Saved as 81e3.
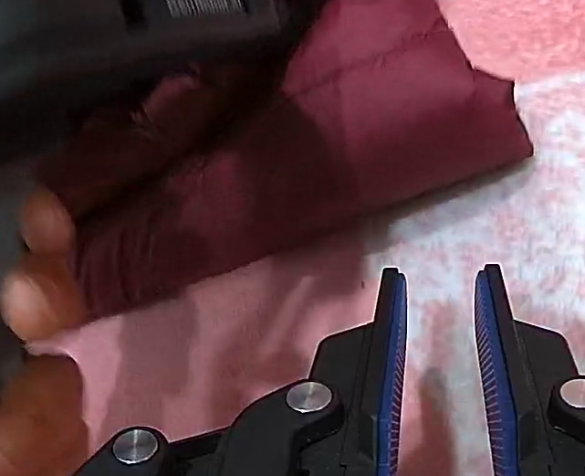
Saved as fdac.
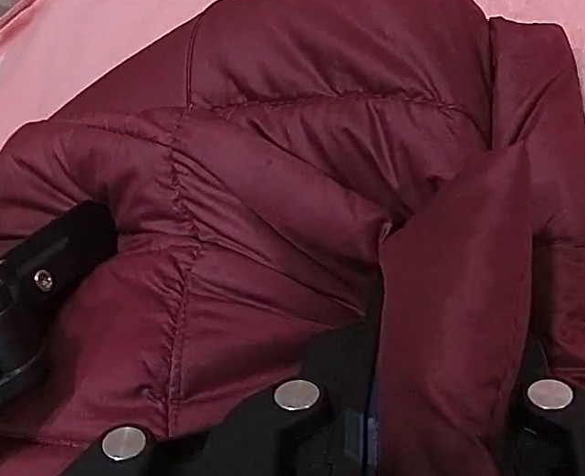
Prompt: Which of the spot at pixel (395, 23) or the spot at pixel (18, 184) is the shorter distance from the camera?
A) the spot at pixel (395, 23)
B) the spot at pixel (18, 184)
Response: A)

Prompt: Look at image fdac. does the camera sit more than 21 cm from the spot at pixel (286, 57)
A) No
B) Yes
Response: A)

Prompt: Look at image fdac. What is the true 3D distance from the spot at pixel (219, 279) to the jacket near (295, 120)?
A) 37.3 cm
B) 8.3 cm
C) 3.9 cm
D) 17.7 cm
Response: C)

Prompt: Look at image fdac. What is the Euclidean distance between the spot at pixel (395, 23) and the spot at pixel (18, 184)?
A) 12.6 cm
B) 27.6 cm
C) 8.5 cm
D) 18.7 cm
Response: A)

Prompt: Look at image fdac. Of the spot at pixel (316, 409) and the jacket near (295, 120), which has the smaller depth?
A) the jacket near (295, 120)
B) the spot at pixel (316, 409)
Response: B)

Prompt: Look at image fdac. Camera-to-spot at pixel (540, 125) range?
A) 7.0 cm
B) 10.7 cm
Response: B)

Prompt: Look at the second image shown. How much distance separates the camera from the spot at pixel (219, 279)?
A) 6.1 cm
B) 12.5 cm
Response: B)

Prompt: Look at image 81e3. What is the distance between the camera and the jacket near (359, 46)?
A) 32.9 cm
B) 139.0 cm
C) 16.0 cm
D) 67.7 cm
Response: C)

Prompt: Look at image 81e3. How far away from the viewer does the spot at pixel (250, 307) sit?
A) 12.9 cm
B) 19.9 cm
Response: B)

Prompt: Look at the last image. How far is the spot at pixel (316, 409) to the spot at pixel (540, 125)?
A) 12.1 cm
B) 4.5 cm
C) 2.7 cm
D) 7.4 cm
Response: D)

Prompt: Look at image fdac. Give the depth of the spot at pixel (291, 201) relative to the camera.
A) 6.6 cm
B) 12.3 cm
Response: B)

